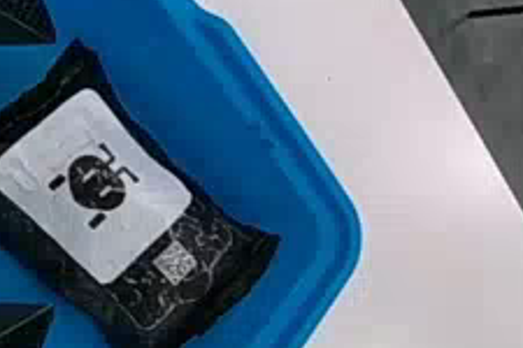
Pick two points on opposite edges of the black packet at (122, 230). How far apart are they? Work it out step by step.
Actual size ≈ 12.1 cm
Edges: (1, 114), (214, 318)
Size in the image = √((214 − 1)² + (318 − 114)²) = 295 px
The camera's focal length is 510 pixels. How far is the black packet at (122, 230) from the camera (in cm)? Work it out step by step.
Distance = focal length × actual size ÷ size in the image = 510 × 12.1 ÷ 295 = 20.9 cm
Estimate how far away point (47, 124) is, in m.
0.20
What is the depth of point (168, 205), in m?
0.21
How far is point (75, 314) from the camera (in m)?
0.23
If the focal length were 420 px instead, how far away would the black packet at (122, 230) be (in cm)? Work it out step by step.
Distance = focal length × actual size ÷ size in the image = 420 × 12.1 ÷ 295 = 17.2 cm
